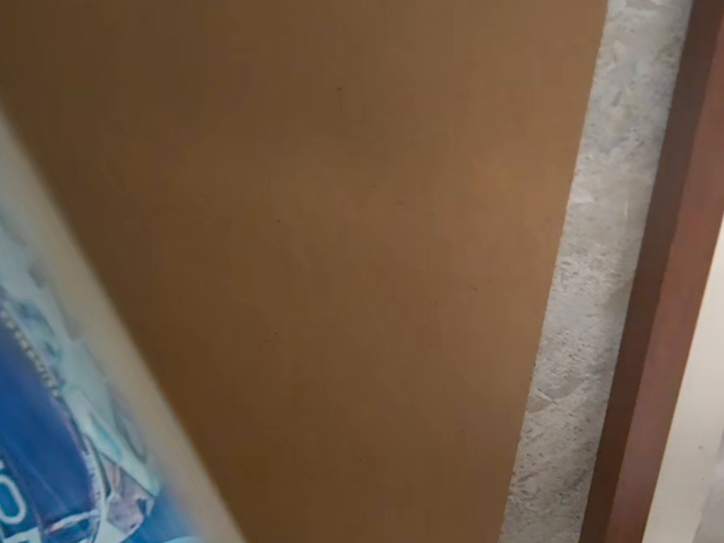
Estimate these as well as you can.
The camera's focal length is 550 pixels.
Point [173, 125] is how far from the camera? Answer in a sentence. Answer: Measured from the camera, point [173, 125] is 147 millimeters away.
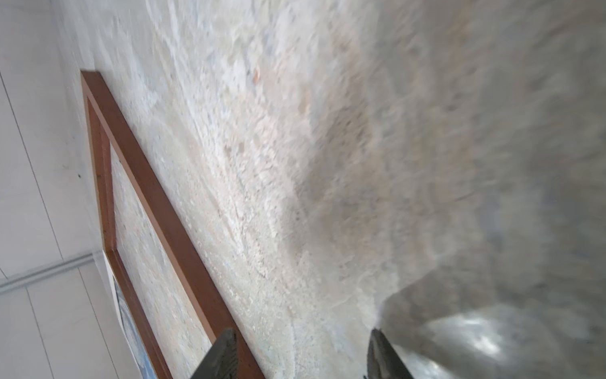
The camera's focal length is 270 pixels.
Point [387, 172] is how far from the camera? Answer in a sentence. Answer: Measured from the camera, point [387, 172] is 82 millimeters away.
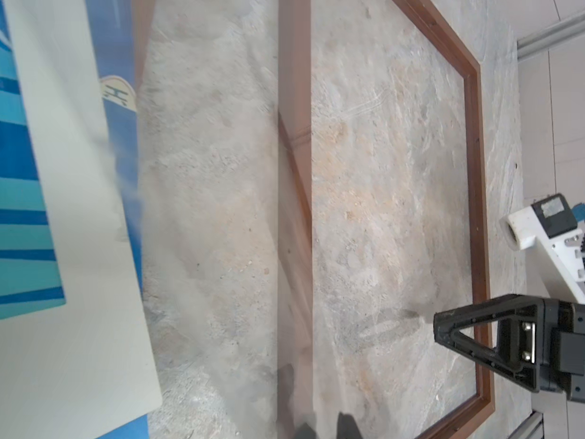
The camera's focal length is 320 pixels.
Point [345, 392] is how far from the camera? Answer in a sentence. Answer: Measured from the camera, point [345, 392] is 215 millimeters away.
